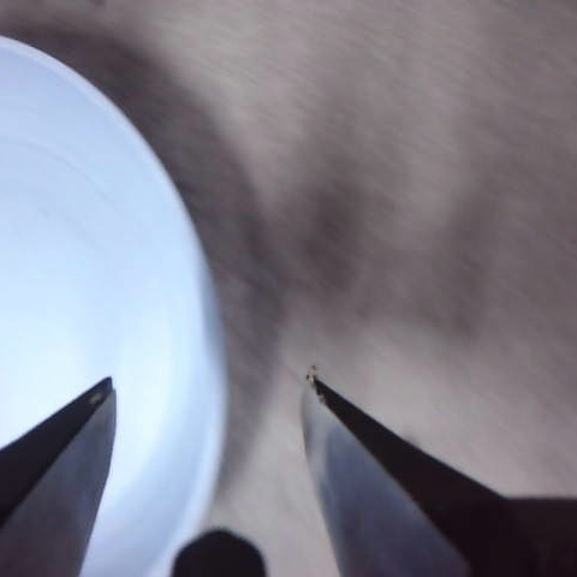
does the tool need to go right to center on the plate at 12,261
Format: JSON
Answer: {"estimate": false}
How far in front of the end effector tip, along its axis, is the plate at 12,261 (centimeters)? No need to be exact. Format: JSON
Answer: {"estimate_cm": 8}
